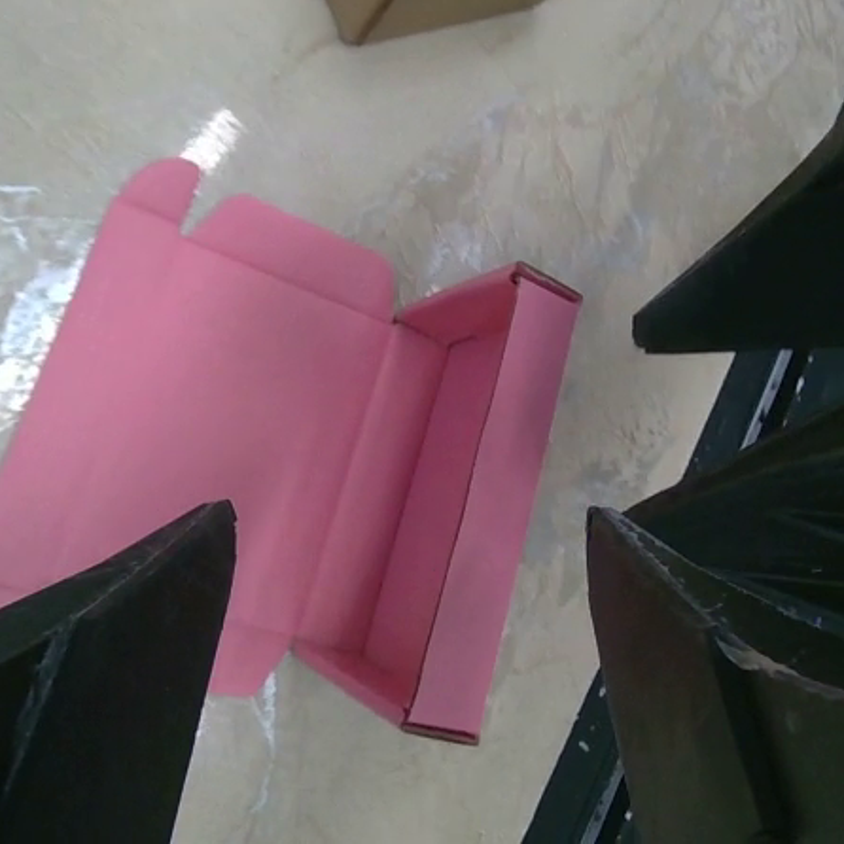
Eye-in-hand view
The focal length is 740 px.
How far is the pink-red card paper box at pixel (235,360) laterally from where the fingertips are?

Left: 2.5 inches.

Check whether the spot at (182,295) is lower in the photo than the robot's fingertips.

No.

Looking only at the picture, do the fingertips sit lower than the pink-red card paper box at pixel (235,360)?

Yes.

